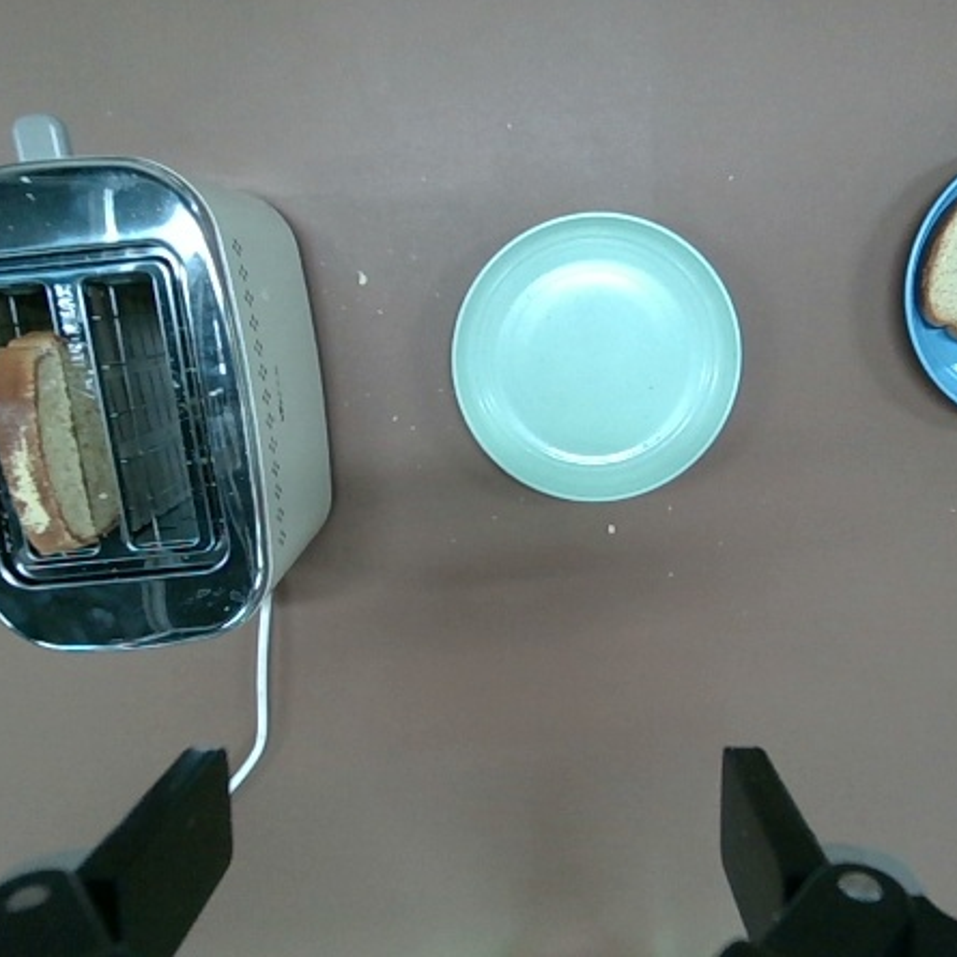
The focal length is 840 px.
If the gripper slid straight sideways into the toaster located at <164, 278>, which side of the toaster located at <164, 278>, as the camera sees it, would not take the hit, right or left?
=> Left
If this photo were flipped left to right, which half would the slice located at <44, 409> appear in, left or right?
=> Right
Coming at the slice located at <44, 409> from the side opposite the gripper: is that from the left or right in the image?
=> Left
